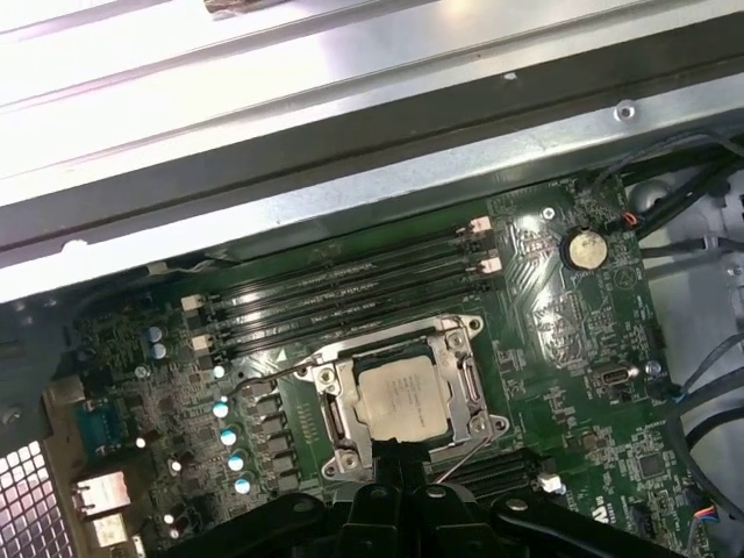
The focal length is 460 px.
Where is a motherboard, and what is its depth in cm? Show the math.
Position in the image: (484, 330)
Edges: (107, 468), (663, 357)
Span in pixels = √((663 − 107)² + (468 − 357)²) = 567 px
Physical span ≈ 29.4 cm
Depth = focal length × physical span ÷ span in pixels = 460 × 29.4 ÷ 567 = 23.9 cm
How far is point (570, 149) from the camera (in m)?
0.096
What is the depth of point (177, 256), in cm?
9.6
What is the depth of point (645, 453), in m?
0.250
